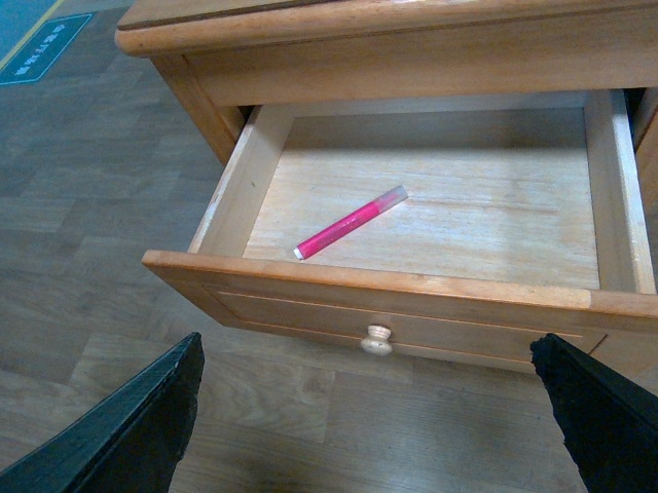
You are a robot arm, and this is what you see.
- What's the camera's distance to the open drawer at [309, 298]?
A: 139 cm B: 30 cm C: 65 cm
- B
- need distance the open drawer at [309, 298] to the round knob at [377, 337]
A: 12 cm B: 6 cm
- B
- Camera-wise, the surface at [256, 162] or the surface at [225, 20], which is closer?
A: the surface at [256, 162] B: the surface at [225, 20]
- B
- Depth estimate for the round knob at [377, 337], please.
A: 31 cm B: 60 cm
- A
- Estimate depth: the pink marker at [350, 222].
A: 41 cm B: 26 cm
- A
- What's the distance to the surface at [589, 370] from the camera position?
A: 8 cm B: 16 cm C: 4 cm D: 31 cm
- A
